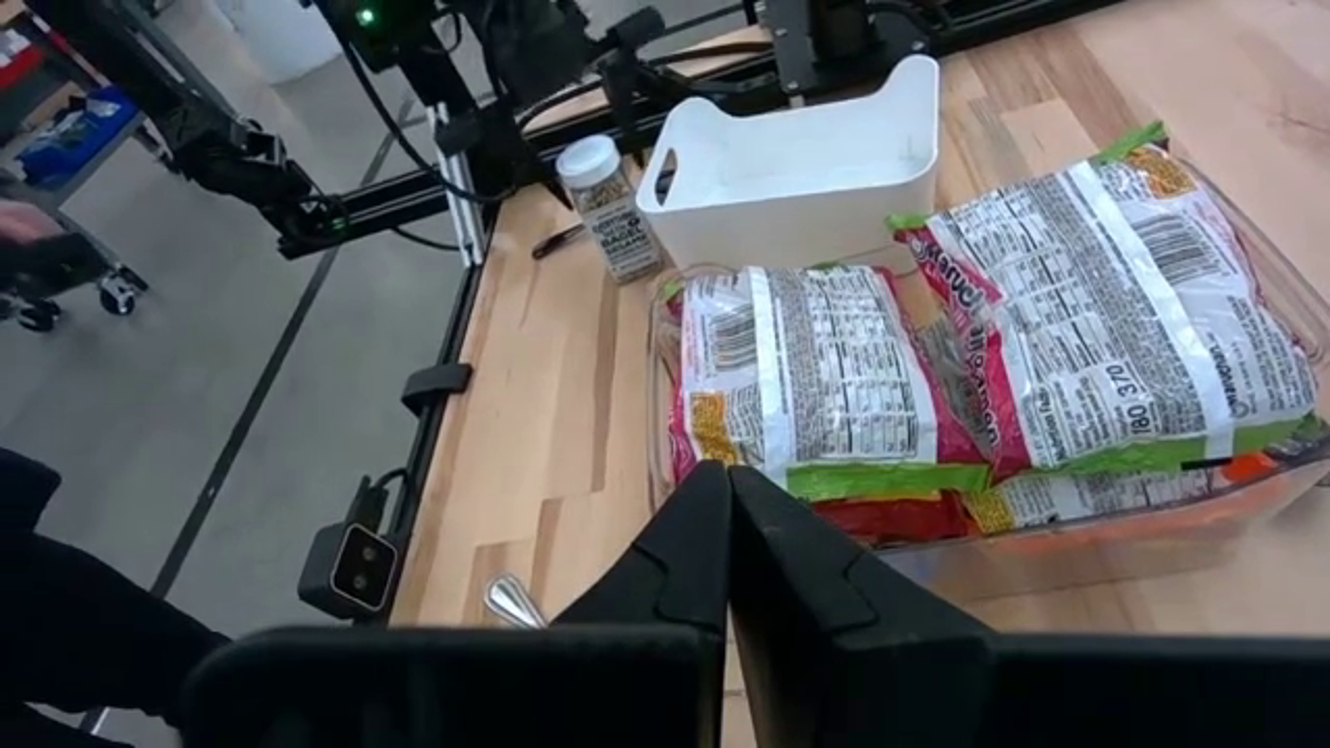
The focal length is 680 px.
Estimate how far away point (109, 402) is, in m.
2.530
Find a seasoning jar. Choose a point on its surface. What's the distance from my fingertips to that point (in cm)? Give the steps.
Where the fingertips would meet: pixel (733, 493), depth ≈ 10.9 cm
Seasoning jar: pixel (589, 165), depth ≈ 46.6 cm
Ahead = object depth − fingertip depth = 46.6 − 10.9 = 35.7 cm
Right of the fingertips ≈ -6.5 cm
Down from the fingertips ≈ -16.6 cm
Straight-line distance = √(ahead² + right² + down²) = √(35.7² + (-6.5)² + (-16.6)²) = 39.9 cm
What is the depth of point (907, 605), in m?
0.062
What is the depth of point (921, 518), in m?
0.274
